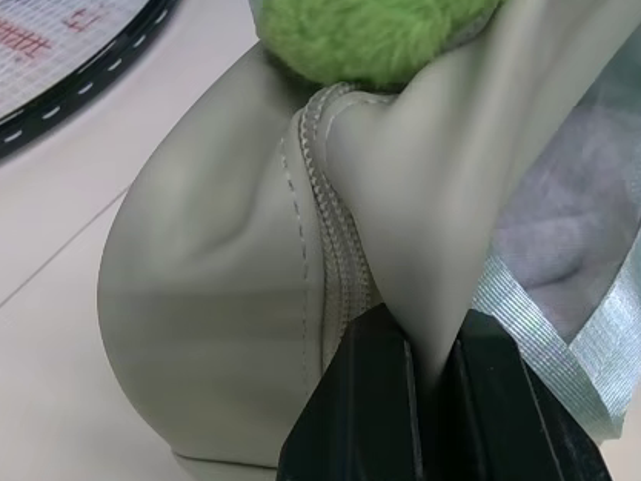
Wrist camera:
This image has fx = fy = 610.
closest to lens, the spot at x=295, y=17 or the spot at x=440, y=389	spot at x=440, y=389
closer: the spot at x=521, y=394 or the spot at x=391, y=26	spot at x=521, y=394
3D distance between the spot at x=152, y=280 and the spot at x=440, y=389 (cm)	5.4
the spot at x=431, y=168 z distance from camera (cm)	8.3
